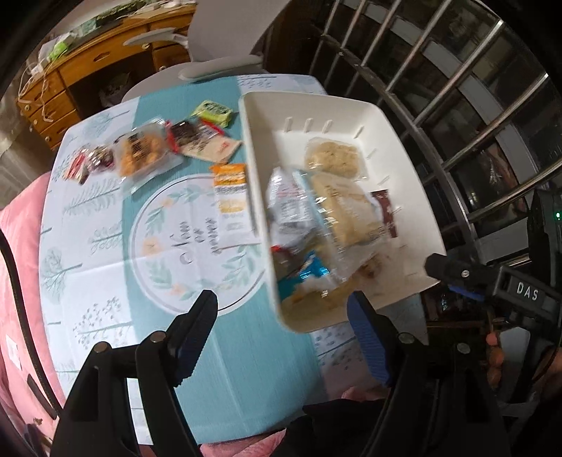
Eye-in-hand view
Q: How far from the camera would you say the white plastic tray at (387, 145) is in centimetres? Just the number.
A: 31.6
